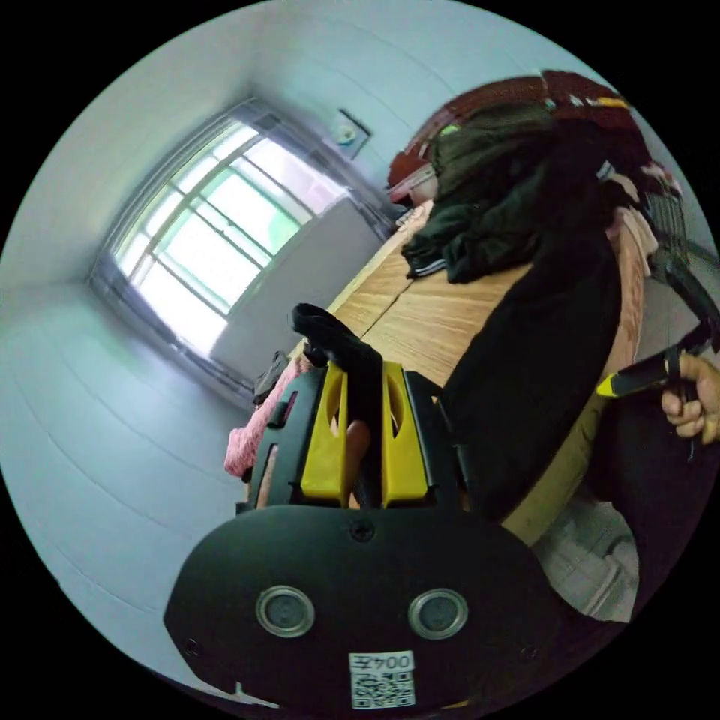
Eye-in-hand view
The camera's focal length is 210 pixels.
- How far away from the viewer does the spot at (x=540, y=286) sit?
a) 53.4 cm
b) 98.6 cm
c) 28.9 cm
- c)
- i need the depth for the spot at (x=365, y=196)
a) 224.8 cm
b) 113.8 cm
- a)
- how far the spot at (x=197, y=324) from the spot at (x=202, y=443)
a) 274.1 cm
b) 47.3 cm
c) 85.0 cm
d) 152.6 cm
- d)
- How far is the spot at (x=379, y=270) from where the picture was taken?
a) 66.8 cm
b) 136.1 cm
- b)
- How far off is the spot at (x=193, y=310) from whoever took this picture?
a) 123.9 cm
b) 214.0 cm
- b)
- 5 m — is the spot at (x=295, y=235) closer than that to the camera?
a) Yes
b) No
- a)
